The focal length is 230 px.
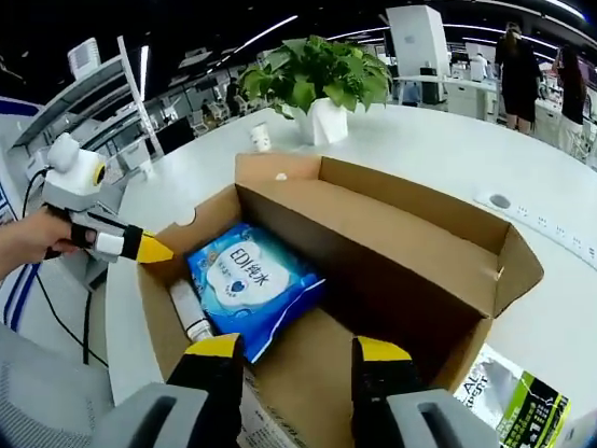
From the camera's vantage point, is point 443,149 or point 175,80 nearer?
point 443,149

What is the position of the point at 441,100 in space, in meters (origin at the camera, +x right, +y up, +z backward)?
(2.660, 2.333, -3.184)

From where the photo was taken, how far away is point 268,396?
150 millimetres

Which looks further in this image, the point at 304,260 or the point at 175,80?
the point at 175,80

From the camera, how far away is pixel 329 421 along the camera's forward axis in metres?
0.124

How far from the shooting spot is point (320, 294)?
20.4 cm

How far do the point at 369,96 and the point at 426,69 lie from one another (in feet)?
16.563

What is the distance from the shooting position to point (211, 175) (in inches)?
24.65

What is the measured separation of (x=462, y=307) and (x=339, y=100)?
0.485 m

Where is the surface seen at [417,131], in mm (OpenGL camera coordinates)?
(343, 269, -556)

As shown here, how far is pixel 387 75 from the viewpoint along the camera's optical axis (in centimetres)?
47.0

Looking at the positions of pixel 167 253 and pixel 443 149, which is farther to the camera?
pixel 443 149

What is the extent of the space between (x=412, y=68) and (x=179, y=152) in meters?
5.218

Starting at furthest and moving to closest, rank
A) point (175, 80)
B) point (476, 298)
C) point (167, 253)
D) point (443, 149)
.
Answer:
1. point (175, 80)
2. point (443, 149)
3. point (167, 253)
4. point (476, 298)

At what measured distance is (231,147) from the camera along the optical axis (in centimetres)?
84.8

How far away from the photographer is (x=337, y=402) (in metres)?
0.136

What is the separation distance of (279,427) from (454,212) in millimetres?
262

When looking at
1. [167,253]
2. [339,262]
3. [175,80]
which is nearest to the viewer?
[339,262]

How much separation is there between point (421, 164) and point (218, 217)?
385 mm

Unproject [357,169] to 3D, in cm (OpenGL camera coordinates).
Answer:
(8.5, 7.9, -31.6)

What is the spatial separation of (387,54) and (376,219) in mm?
6254

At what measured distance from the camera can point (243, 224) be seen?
11.60 inches

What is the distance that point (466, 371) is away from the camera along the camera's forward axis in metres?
0.066
